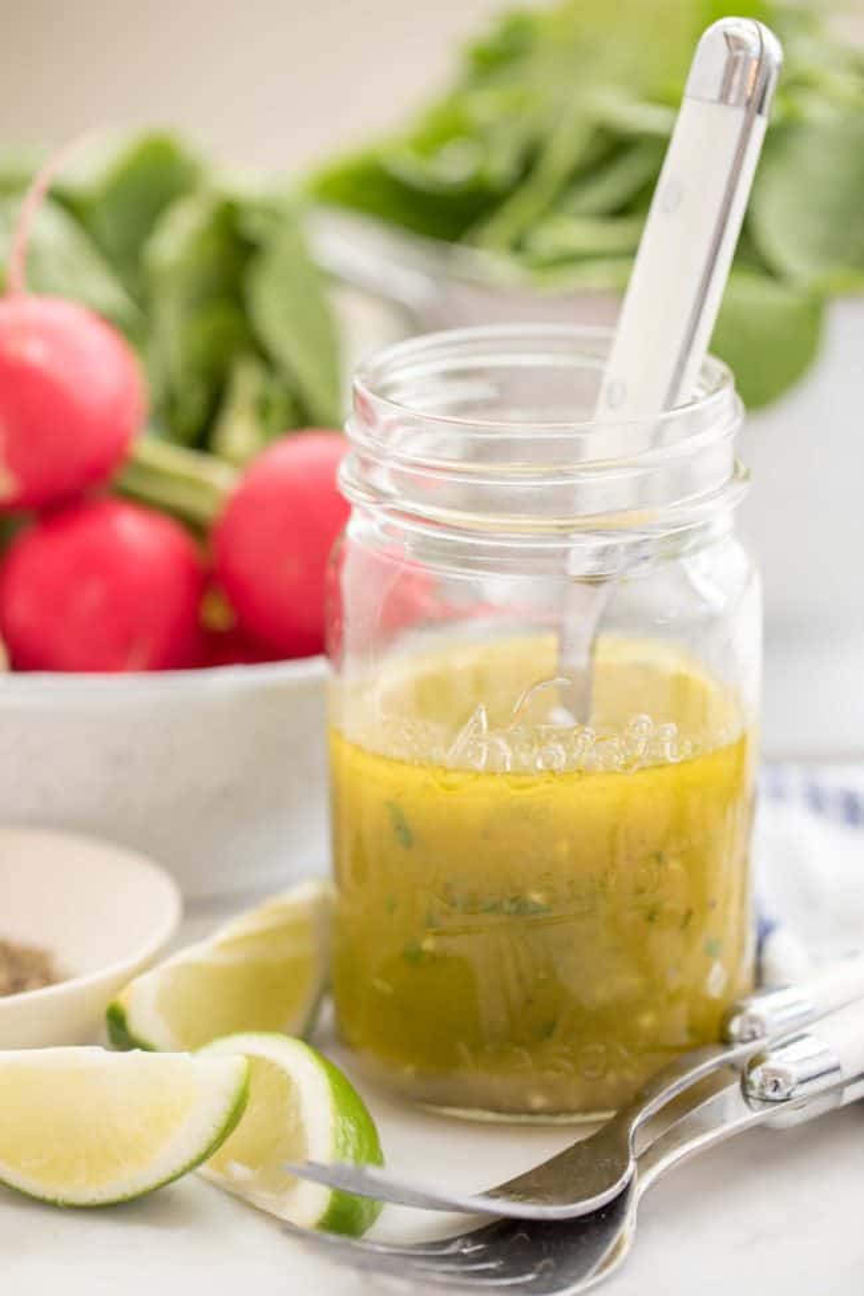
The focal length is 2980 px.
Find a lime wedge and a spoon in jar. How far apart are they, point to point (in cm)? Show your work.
Lime wedge: pixel (233, 977), depth ~ 51.6 cm
Spoon in jar: pixel (675, 283), depth ~ 48.1 cm
Gap across the image ~ 13.8 cm
Depth gap = 51.6 - 48.1 = 3.5 cm
Total distance = sqrt(gap across the image**2 + depth gap**2) = sqrt(13.8**2 + 3.5**2) = 14.2 cm
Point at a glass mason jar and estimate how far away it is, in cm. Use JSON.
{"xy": [537, 725], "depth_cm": 49.1}
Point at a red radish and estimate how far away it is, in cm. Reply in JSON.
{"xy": [282, 541], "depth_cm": 58.0}
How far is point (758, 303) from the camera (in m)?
0.65
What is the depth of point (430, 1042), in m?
0.50
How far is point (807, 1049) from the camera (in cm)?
47.2
